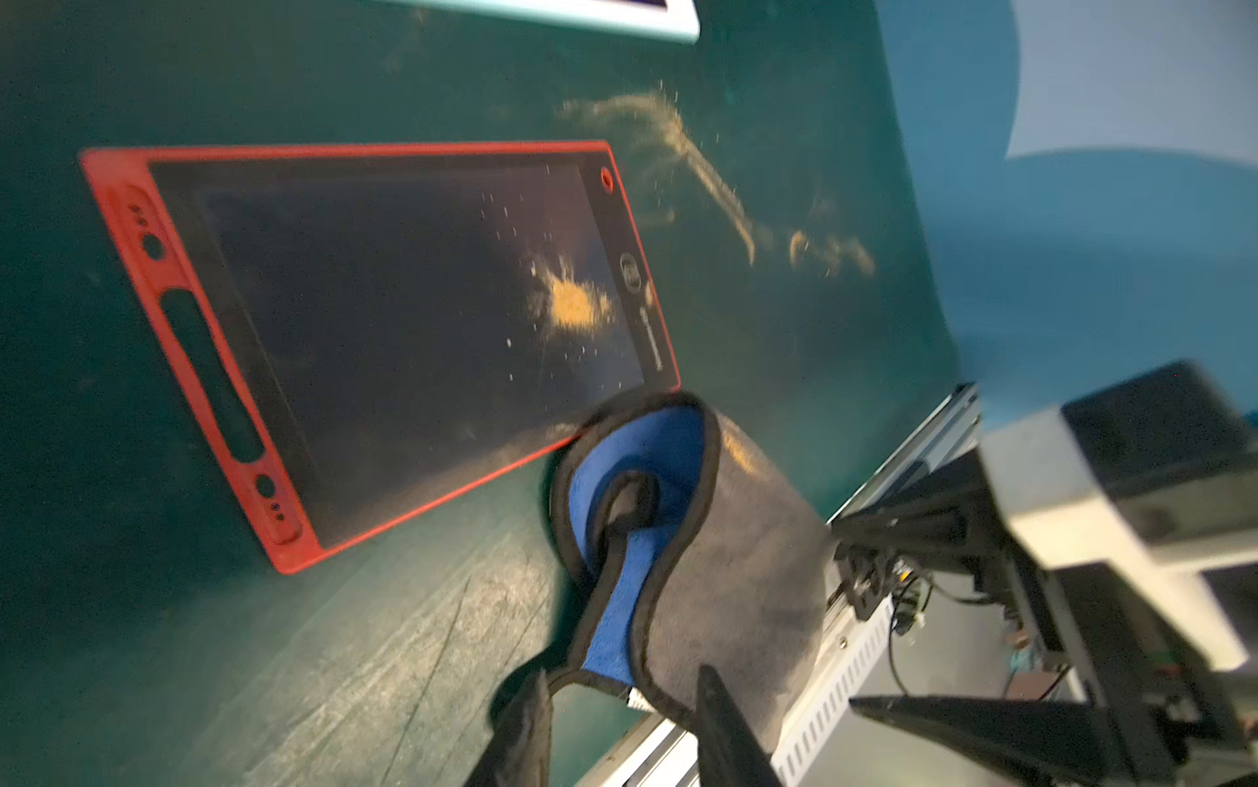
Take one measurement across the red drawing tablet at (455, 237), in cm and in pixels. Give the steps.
Actual size ≈ 22.7 cm
Edges: (173, 370), (615, 163)
Size in pixels = sqrt((615 - 173)^2 + (370 - 163)^2) = 488 px
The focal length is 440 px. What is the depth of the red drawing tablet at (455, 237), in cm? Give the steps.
Depth = focal length * actual size / size in pixels = 440 * 22.7 / 488 = 20.5 cm
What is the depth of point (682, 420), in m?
0.24
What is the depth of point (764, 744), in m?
0.25
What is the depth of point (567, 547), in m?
0.23
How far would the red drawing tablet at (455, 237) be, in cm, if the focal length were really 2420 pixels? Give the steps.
Depth = focal length * actual size / size in pixels = 2420 * 22.7 / 488 = 112.6 cm
